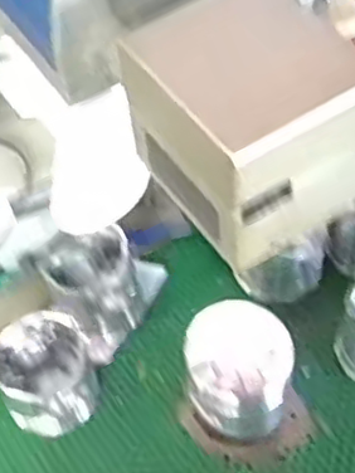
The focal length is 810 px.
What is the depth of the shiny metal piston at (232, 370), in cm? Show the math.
Edge pixels: (239, 299), (239, 441)
Real span ≈ 12.7 cm
Span in the image = 441 − 299 = 142 px
Depth = focal length × real span / span in the image = 810 × 12.7 / 142 = 72.4 cm
